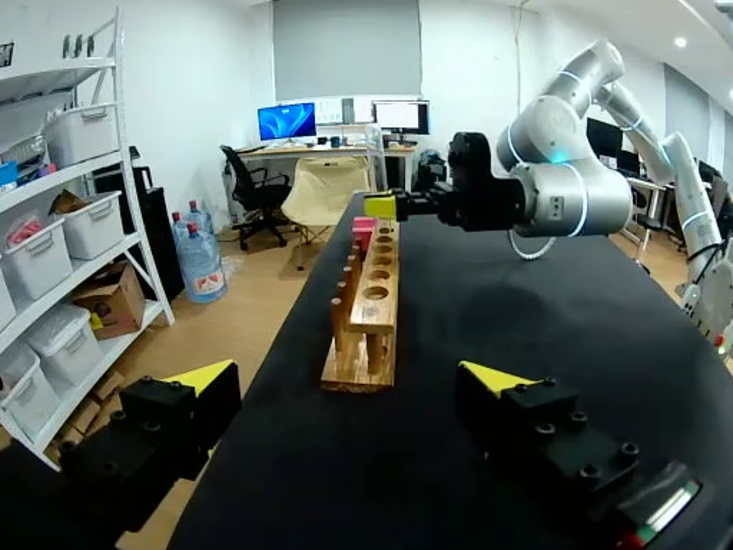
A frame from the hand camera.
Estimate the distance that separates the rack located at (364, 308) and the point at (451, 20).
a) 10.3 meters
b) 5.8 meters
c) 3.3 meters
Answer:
c)
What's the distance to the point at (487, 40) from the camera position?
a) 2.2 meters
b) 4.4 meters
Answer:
a)
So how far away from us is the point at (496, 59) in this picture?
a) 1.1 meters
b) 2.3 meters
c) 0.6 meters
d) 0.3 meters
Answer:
b)
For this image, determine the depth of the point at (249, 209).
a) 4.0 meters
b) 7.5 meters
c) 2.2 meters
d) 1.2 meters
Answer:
c)
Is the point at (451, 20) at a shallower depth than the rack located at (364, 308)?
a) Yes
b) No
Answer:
b)
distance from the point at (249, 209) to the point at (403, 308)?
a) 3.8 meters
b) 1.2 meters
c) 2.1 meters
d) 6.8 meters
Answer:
c)
